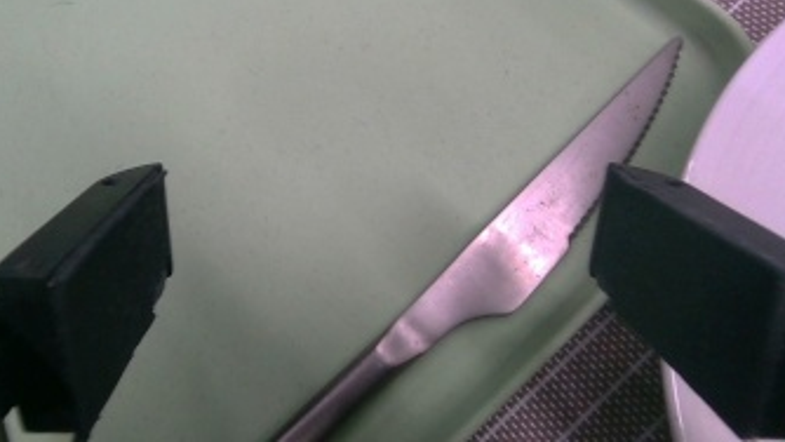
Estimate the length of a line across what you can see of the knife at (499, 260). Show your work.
Physical span ≈ 2.1 cm
Opposite edges: (476, 237), (531, 292)
Apparent span = √((531 - 476)² + (292 - 237)²) = 78 px
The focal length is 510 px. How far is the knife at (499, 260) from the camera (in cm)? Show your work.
Distance from the camera = focal length · physical span / apparent span = 510 · 2.1 / 78 = 13.7 cm
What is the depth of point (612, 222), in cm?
9.0
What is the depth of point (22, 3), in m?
0.191
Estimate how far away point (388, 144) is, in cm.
15.9
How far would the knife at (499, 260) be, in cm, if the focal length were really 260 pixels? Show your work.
Distance from the camera = focal length · physical span / apparent span = 260 · 2.1 / 78 = 7.0 cm
